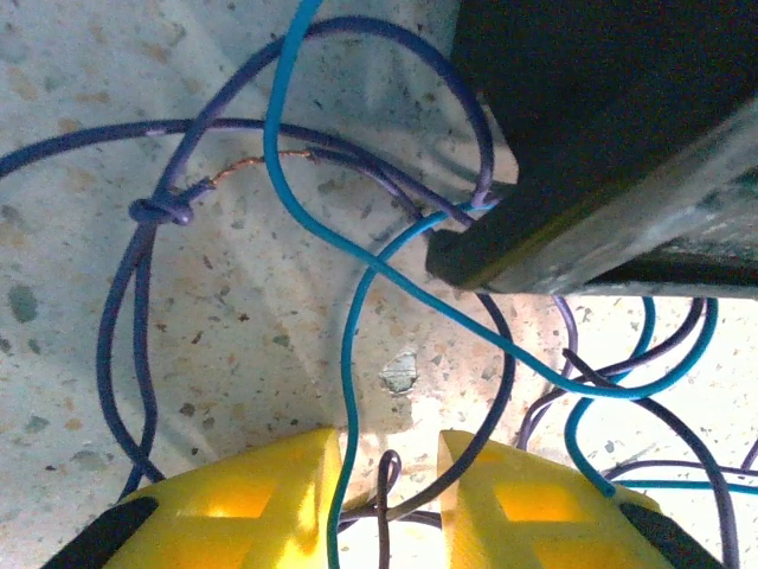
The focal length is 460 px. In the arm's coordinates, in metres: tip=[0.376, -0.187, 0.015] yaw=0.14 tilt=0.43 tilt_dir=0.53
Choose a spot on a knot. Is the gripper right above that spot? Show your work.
Knot: pixel (161, 212)
Going straight down, the gripper lands at: (378, 443)
Error right in the picture ≈ -0.034 m
Error up in the picture ≈ 0.051 m
Picture right, in the arm's axes = (cos(yaw), sin(yaw)) = (cos(0.14), sin(0.14)) = (0.990, 0.140)
Picture up, in the arm's axes = (-sin(yaw), cos(yaw)) = (-0.140, 0.990)
Move = error right × picture right + error up × picture up = -0.034 × (0.990, 0.140) + 0.051 × (-0.140, 0.990) = (-0.041, 0.046) m
Target = tip + move = (0.376, -0.187) + (-0.041, 0.046) = (0.335, -0.141) m
Distance to move = √((-0.041)² + 0.046²) = 0.062 m
Lined up (within 0.02 m)? 0.062 ≥ 0.02, so no
